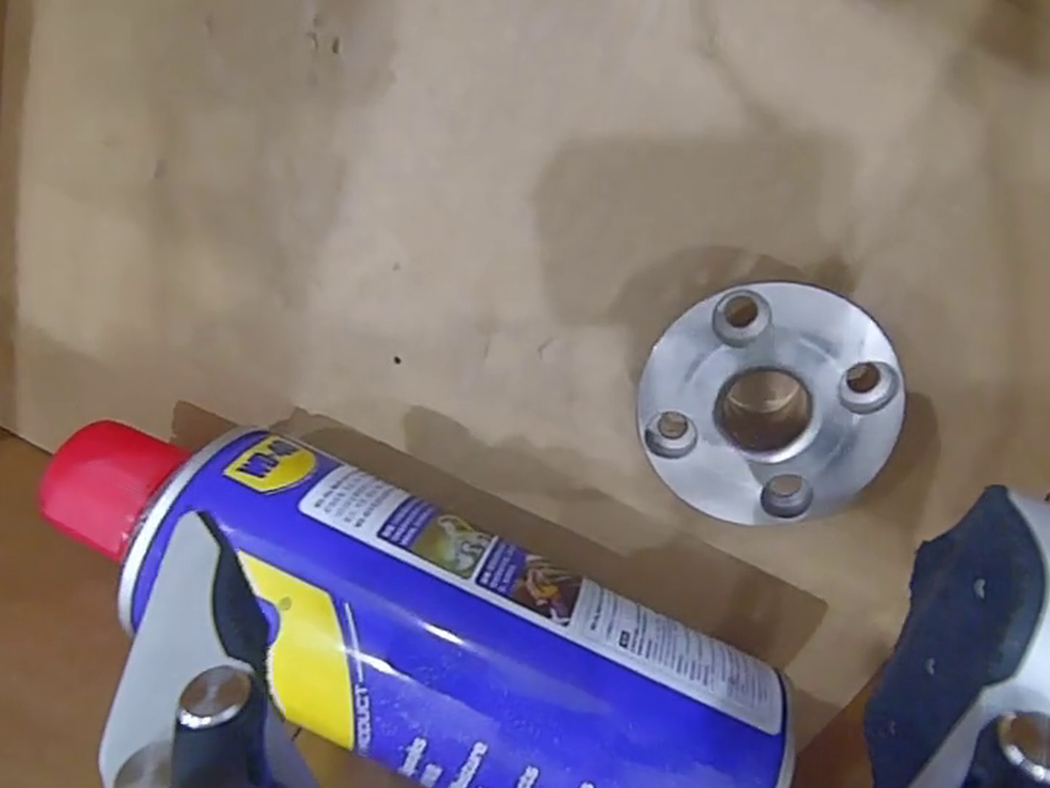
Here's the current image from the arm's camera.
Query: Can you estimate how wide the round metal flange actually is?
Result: 5.6 cm wide.
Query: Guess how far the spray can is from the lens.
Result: 15.3 cm.
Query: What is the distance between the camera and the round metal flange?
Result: I'd say 15.1 cm.
